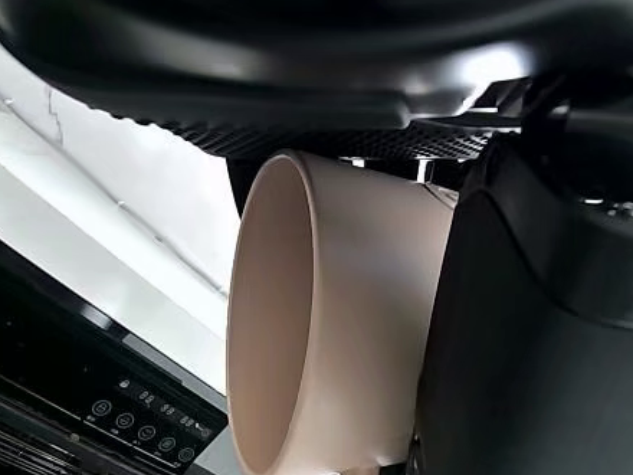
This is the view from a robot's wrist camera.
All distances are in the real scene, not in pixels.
The point at (97, 445) lies at a distance from the point at (455, 454) of about forty-three centimetres.
From the lens, the point at (632, 341) is about five centimetres away.
The estimated depth of the point at (128, 461) from the camera is forty-three centimetres.
Between the point at (335, 360) and the point at (426, 442), the distance is two centimetres.
Of the point at (426, 442) and the point at (566, 32), the one in front from the camera's view is the point at (566, 32).
From the viewpoint of this photo, the point at (455, 454) is seven centimetres away.
The point at (335, 360) sits eight centimetres from the camera.
The distance from the camera to the point at (97, 445) is forty-one centimetres.
